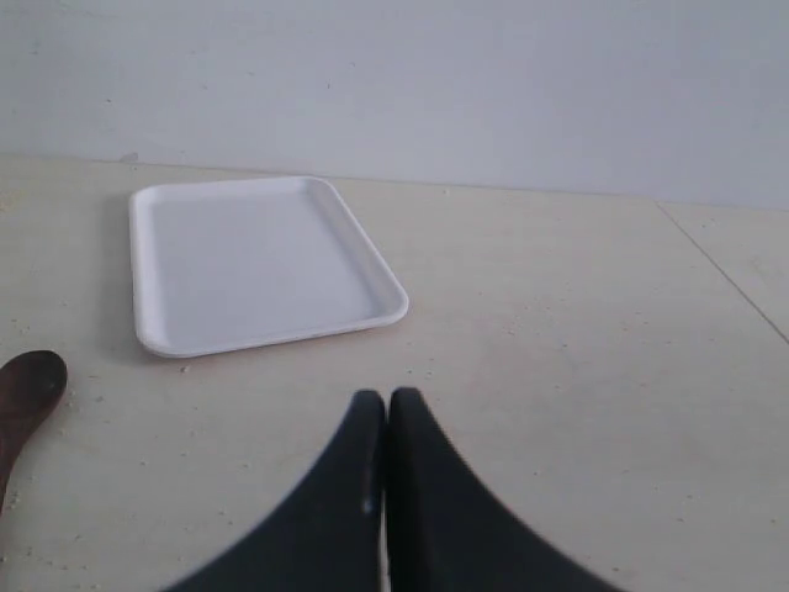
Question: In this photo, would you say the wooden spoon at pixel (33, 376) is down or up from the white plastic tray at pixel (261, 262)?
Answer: down

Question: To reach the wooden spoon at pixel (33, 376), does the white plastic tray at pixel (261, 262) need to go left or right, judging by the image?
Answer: left

